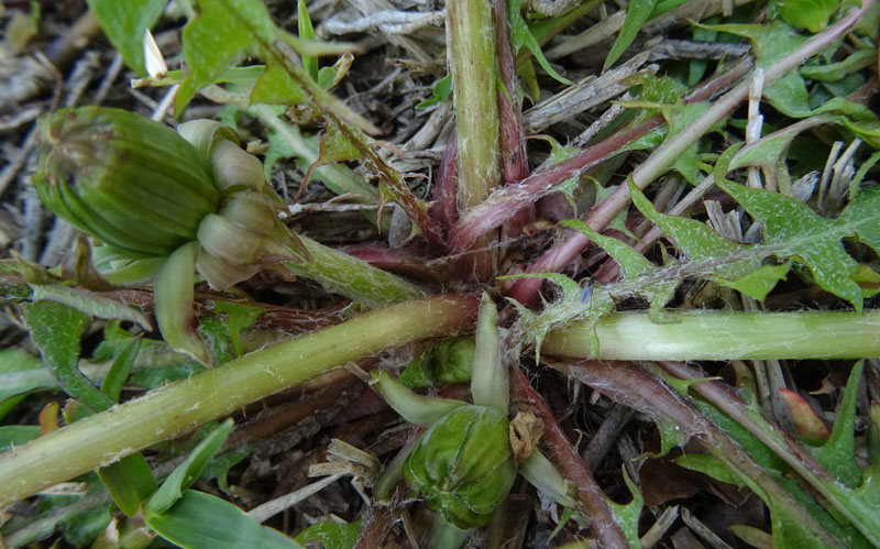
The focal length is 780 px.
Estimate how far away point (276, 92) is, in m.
0.060
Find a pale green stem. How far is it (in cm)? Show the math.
Position in the image: (351, 276)
Opposite edges: (285, 261), (415, 298)
Size in the image = √((415 - 285)² + (298 - 261)²) = 135 px
Actual size ≈ 1.4 cm
Depth = focal length · actual size / size in the image = 780 · 1.4 / 135 = 8.1 cm
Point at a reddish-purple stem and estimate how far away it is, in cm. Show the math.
Position in the image: (537, 187)
Opposite edges: (449, 240), (660, 117)
Size in the image = √((660 - 449)² + (240 - 117)²) = 244 px
Actual size ≈ 2.6 cm
Depth = focal length · actual size / size in the image = 780 · 2.6 / 244 = 8.3 cm
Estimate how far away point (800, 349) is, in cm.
7.2
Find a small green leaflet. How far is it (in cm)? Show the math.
Position in the image: (64, 348)
Opposite edges: (40, 302), (96, 410)
Size in the image = √((96 - 40)² + (410 - 302)²) = 122 px
Actual size ≈ 1.2 cm
Depth = focal length · actual size / size in the image = 780 · 1.2 / 122 = 7.7 cm
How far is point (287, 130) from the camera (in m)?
0.093
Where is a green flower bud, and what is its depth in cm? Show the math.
Position in the image: (124, 179)
Opposite edges: (39, 138), (204, 217)
Size in the image = √((204 - 39)² + (217 - 138)²) = 183 px
Actual size ≈ 1.3 cm
Depth = focal length · actual size / size in the image = 780 · 1.3 / 183 = 5.5 cm
